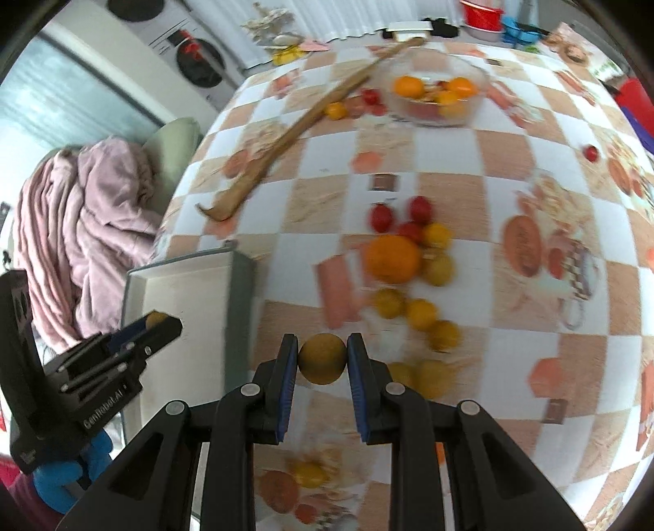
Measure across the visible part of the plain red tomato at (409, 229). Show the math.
Actual size: about 1.9 cm
Edges: (399, 225), (422, 236)
Apparent size = sqrt((422 - 399)^2 + (236 - 225)^2) = 25 px
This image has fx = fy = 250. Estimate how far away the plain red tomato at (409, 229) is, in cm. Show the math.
Depth = focal length * actual size / apparent size = 250 * 1.9 / 25 = 19.0 cm
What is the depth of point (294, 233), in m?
0.237
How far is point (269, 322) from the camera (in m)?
0.221
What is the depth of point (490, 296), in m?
0.154
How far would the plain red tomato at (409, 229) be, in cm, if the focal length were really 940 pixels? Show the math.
Depth = focal length * actual size / apparent size = 940 * 1.9 / 25 = 71.4 cm
